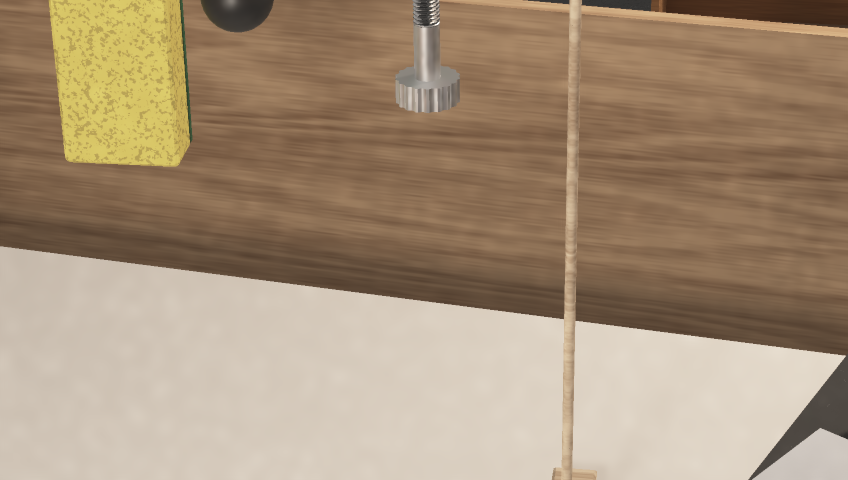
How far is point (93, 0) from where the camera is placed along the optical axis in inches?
45.48

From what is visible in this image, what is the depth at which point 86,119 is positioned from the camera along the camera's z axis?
1.192 m

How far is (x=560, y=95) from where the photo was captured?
1.721 meters

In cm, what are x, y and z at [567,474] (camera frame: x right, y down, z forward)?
(9.2, 15.0, 125.9)

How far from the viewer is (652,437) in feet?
4.619

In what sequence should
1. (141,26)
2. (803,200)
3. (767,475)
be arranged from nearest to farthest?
1. (141,26)
2. (767,475)
3. (803,200)

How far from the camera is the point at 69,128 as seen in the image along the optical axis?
1197mm

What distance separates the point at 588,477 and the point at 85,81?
440 millimetres

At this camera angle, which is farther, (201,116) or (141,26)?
(201,116)

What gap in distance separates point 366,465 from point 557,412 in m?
0.153

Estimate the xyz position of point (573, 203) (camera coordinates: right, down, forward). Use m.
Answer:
(0.089, -0.022, 1.169)

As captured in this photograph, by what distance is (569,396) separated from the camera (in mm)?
1232

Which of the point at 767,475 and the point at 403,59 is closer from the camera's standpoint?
the point at 767,475

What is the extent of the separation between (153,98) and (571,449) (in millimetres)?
345

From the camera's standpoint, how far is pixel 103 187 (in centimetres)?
190.5

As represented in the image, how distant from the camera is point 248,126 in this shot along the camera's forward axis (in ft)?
5.994

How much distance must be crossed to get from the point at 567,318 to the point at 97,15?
1.107 feet

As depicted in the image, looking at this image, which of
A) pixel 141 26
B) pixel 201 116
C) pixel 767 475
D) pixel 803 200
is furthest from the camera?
pixel 201 116

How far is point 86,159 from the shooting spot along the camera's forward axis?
1.205 metres

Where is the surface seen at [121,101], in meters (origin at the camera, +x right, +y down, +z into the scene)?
(-0.182, -0.084, 1.184)

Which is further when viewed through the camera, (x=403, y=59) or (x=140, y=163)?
(x=403, y=59)

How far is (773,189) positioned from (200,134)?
1.758ft

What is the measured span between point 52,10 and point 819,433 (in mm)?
556
